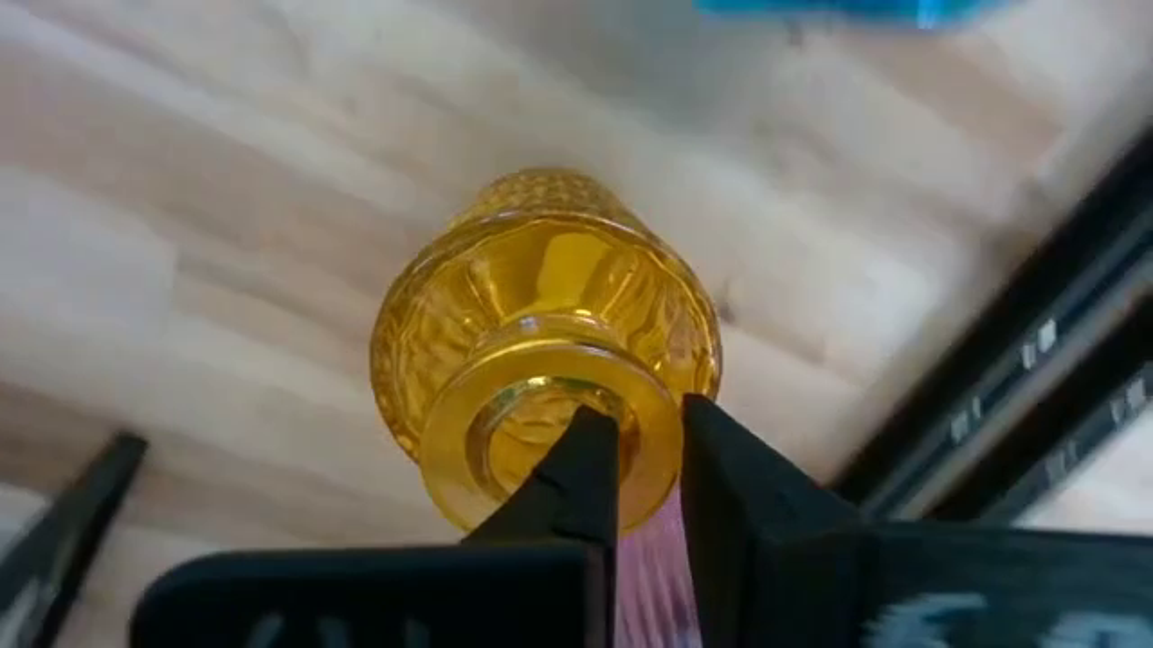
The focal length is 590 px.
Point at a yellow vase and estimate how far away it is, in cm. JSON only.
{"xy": [546, 317], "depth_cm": 10.6}
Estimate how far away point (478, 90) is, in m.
0.166
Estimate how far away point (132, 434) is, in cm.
20.8
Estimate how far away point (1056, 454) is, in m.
0.234
